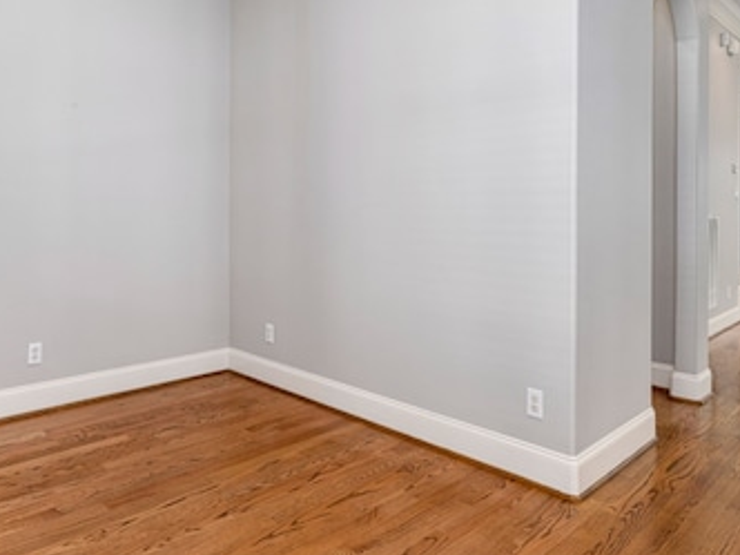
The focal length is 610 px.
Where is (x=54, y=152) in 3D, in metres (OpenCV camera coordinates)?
(-1.69, -0.67, 3.08)

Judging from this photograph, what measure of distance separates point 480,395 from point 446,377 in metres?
0.18

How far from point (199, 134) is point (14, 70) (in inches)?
44.6

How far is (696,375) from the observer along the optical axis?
3735 mm

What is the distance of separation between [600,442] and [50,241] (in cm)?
280

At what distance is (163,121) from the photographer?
355 cm

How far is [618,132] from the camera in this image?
265cm

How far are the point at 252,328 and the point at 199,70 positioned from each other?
5.51ft

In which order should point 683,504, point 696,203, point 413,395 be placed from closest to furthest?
1. point 683,504
2. point 413,395
3. point 696,203

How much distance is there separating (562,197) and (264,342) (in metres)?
2.13

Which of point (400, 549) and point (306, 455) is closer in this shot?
point (400, 549)

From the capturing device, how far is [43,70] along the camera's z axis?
2987mm

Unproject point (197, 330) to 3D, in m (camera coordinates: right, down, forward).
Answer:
(-1.12, 0.32, 3.89)

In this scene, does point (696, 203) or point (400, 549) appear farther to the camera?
point (696, 203)

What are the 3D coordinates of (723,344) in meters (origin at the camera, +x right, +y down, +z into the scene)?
(2.83, 0.50, 5.27)

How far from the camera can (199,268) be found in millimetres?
3855

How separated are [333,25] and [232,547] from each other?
2500 millimetres

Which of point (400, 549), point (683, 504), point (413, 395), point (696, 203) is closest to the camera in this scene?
point (400, 549)

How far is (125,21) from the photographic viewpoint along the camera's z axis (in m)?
3.29

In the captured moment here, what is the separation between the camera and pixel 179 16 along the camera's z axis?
3546 mm

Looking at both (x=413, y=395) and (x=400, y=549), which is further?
(x=413, y=395)

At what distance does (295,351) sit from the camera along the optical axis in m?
3.61

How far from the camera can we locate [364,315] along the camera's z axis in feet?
10.5
